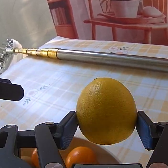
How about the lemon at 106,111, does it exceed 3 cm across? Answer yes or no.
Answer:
yes
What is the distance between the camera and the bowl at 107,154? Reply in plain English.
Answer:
The distance from the camera to the bowl at 107,154 comes out to 18 cm.
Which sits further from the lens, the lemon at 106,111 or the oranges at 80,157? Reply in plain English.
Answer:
Looking at the oranges at 80,157 and the lemon at 106,111, the one further back is the oranges.
